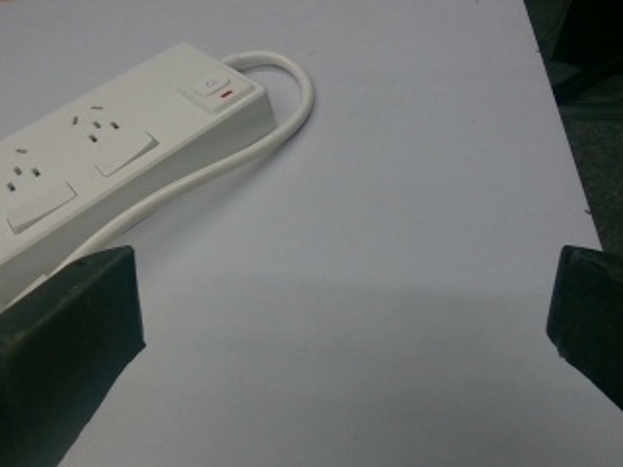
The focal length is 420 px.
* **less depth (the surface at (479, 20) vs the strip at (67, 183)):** strip at (67, 183)
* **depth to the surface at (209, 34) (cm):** 31
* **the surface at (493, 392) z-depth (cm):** 14
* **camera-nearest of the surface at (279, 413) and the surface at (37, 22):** surface at (279, 413)
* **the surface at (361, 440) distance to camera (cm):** 14
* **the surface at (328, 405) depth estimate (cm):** 14
